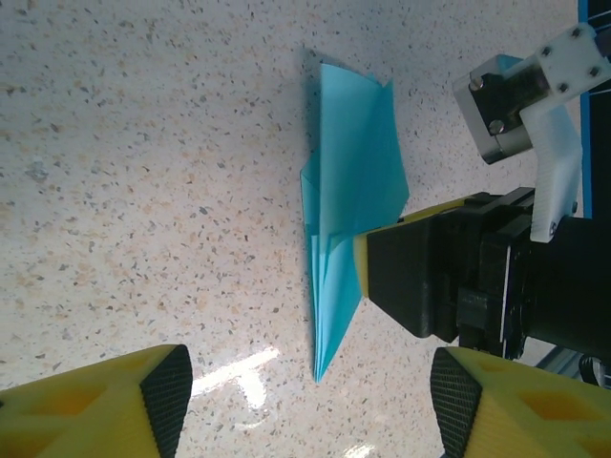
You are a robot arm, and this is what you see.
the plane at 353,181 approach depth from the fingertips: 6.9 in
the plane at 353,181 left-right relation to gripper: Right
